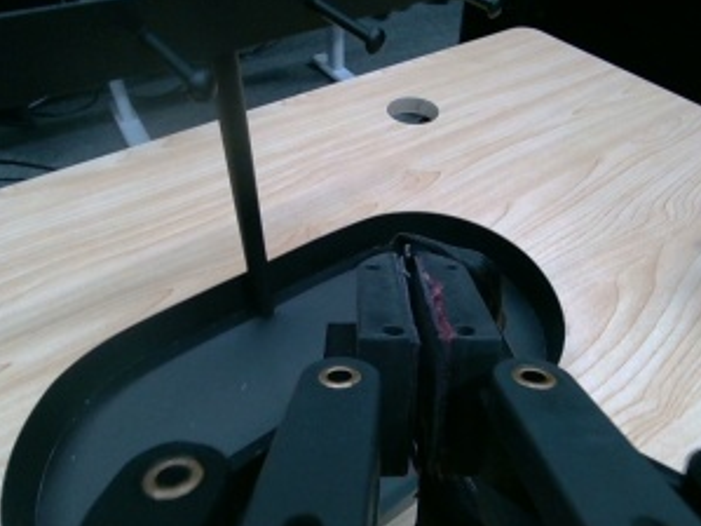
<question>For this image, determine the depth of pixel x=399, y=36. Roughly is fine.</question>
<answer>The camera is 83 inches from pixel x=399, y=36.</answer>
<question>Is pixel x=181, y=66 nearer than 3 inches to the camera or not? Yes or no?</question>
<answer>No</answer>
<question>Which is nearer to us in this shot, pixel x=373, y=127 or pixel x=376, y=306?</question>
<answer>Going with pixel x=376, y=306.</answer>
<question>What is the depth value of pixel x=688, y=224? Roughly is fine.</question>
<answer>Its depth is about 15 inches.</answer>
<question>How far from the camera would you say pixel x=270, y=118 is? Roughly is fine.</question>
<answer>Its depth is about 19 inches.</answer>
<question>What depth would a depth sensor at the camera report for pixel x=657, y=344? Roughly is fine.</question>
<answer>Estimated at 12 inches.</answer>
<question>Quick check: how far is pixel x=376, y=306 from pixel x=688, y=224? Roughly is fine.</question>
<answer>It comes to 15 inches.</answer>
